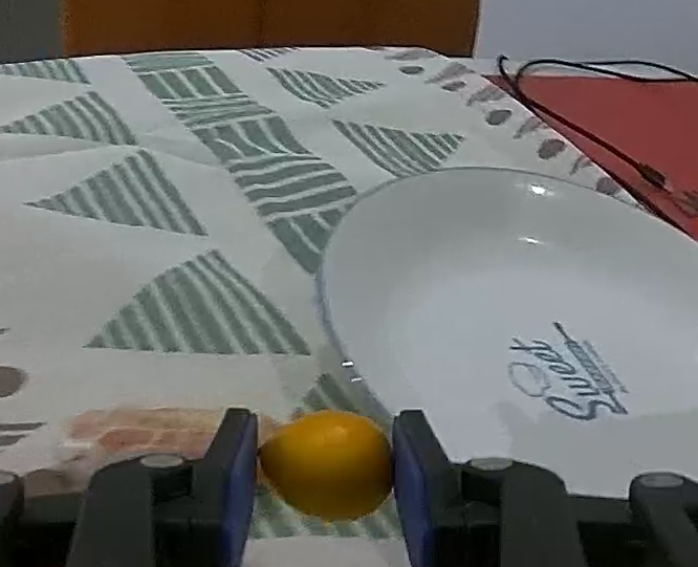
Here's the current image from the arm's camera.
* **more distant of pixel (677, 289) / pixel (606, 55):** pixel (606, 55)
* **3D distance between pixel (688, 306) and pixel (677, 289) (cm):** 1.0
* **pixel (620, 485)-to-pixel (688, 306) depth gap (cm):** 7.1
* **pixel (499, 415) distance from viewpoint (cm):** 28.0
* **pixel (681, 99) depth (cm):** 65.3
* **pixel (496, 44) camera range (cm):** 123.3
